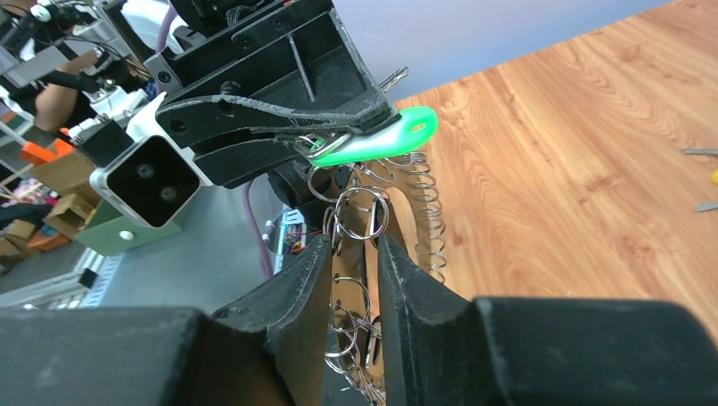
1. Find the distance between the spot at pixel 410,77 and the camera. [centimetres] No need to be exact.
Roughly 70 centimetres.
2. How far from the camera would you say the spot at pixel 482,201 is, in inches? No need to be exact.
I'd say 18 inches.
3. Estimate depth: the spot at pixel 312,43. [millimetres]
168 millimetres, roughly.
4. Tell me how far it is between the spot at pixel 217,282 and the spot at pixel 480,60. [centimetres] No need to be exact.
Approximately 60 centimetres.
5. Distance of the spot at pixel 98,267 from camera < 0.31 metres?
no
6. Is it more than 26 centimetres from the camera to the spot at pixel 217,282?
yes
